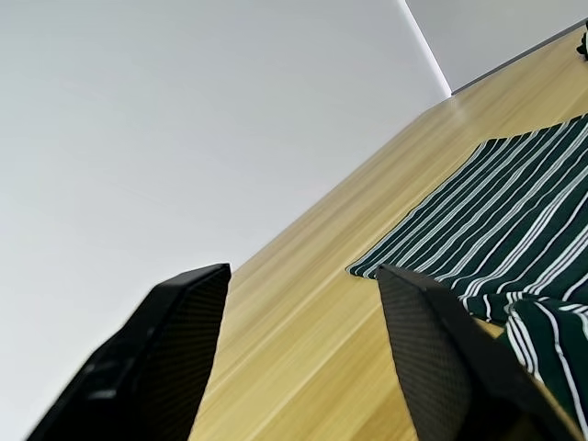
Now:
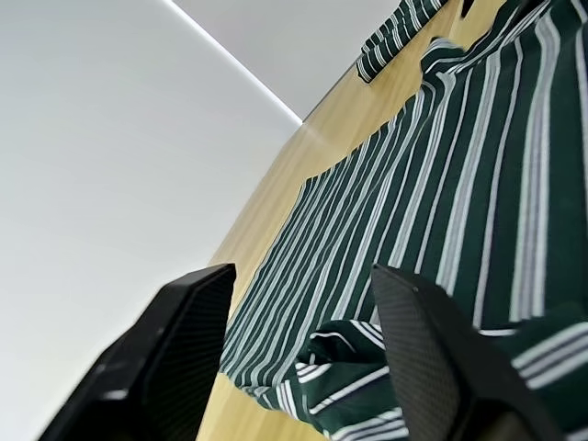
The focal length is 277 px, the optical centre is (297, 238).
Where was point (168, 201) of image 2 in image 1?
[311, 131]
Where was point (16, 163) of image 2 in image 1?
[208, 57]
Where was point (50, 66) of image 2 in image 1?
out of view
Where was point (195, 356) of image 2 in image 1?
on the gripper
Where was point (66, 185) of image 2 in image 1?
[239, 89]
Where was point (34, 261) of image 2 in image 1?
[201, 146]
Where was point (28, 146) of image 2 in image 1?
[220, 44]
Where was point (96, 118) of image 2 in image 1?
[278, 33]
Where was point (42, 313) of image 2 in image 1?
[195, 191]
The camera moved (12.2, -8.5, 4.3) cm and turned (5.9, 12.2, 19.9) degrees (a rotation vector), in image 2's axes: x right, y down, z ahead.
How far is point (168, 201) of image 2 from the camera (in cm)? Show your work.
In image 1: (311, 131)
Lens distortion: small
Corrected for the turn = (311, 131) rotated by (-5.9, -12.2, -19.9) degrees = (221, 172)
Disparity in x = 221 − 168 = 53 px
Pixels from centre = 221 − 297 = -76 px
Depth = (focal length × move right − pixels from centre × move ahead) ÷ disparity = (277 × 12.2 − (-76) × 4.3) ÷ 53 = (3379.4 − (-326.8)) ÷ 53 = 3706.2 ÷ 53 = 69.9 cm
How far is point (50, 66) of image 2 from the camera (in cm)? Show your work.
In image 1: out of view, so can't triangulate
Depth ≈ 63.0 cm
